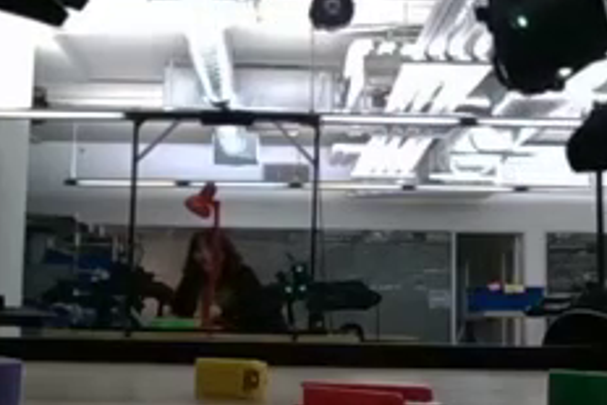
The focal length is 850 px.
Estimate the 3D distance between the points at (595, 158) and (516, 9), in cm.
12.3
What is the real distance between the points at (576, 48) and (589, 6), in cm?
2.7
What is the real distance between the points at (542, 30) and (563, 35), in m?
0.013
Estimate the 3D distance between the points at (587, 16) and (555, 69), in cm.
4.0
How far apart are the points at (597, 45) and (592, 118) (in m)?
0.079
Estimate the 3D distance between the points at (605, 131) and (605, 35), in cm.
8.1
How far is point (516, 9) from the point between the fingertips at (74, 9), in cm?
28.0
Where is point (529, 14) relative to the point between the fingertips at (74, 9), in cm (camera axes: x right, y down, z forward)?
28.5, -0.2, 1.8
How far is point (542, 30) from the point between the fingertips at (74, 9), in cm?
29.2
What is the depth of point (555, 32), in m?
0.535
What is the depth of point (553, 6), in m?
0.535
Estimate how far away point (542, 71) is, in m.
0.554
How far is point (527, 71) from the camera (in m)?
0.555
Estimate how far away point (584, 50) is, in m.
0.537
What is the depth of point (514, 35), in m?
0.547
